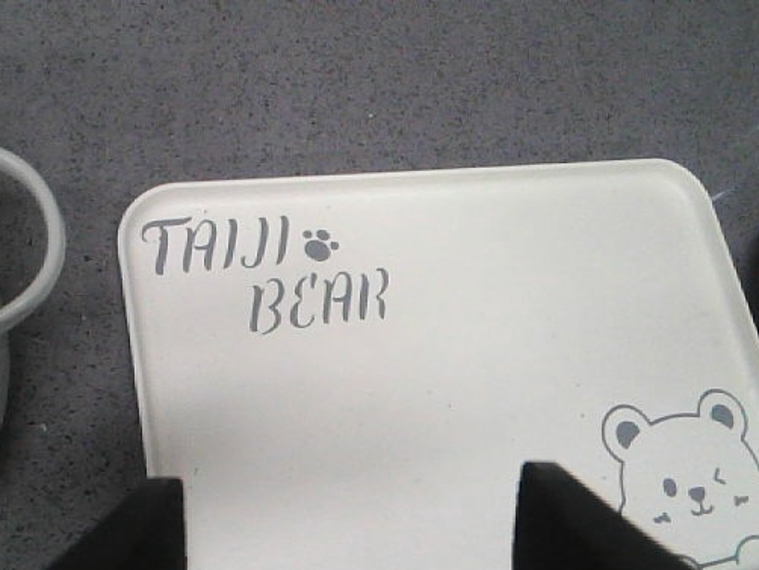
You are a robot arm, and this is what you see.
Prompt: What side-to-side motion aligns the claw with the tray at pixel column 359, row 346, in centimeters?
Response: Something like 1.2 cm to the right.

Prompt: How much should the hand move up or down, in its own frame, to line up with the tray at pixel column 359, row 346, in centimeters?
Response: Shift 8.5 cm down.

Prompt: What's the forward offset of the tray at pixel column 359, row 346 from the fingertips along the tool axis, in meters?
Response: 0.270 m from the fingertips.

